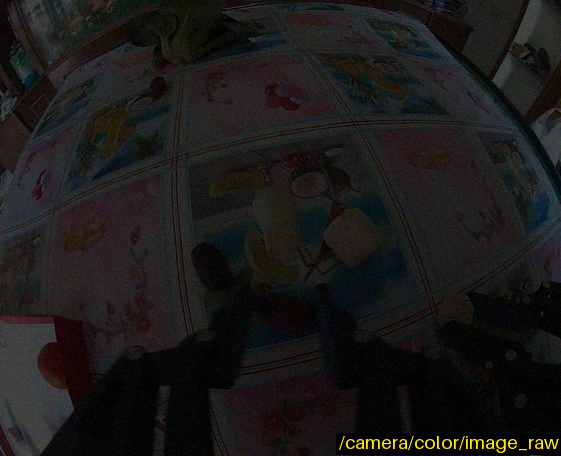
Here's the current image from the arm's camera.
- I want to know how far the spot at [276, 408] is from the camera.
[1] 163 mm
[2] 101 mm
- 2
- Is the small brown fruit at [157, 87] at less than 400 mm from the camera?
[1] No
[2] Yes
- 2
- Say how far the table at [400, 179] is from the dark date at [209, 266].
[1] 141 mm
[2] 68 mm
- 1
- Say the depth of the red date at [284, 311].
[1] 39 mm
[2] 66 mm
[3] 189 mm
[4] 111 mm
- 4
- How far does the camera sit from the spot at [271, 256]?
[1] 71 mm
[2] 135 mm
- 2
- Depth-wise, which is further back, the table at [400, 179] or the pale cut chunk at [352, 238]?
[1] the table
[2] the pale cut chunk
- 1
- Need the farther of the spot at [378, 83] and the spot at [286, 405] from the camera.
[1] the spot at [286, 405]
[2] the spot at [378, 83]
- 2
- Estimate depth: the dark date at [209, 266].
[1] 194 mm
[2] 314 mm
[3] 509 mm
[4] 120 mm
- 4
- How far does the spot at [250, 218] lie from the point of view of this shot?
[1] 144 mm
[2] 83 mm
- 1
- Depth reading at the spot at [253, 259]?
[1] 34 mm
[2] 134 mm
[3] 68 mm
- 2
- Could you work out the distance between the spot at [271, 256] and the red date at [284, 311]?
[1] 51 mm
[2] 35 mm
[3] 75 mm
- 2
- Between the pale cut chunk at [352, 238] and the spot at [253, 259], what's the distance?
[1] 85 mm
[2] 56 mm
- 2
